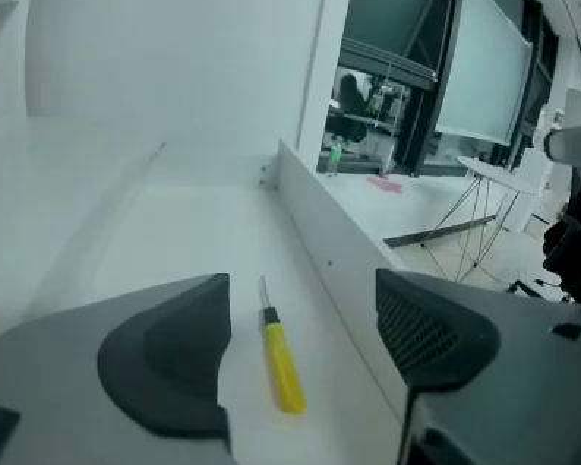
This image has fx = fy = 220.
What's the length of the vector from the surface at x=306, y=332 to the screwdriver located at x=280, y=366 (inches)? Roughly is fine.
2 in
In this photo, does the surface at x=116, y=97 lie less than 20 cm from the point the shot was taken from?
nope
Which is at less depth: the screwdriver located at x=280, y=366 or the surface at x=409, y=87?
the screwdriver located at x=280, y=366
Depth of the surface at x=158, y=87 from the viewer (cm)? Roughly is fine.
52 cm
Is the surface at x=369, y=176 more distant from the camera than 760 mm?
yep
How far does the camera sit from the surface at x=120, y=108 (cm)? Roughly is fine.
53 cm
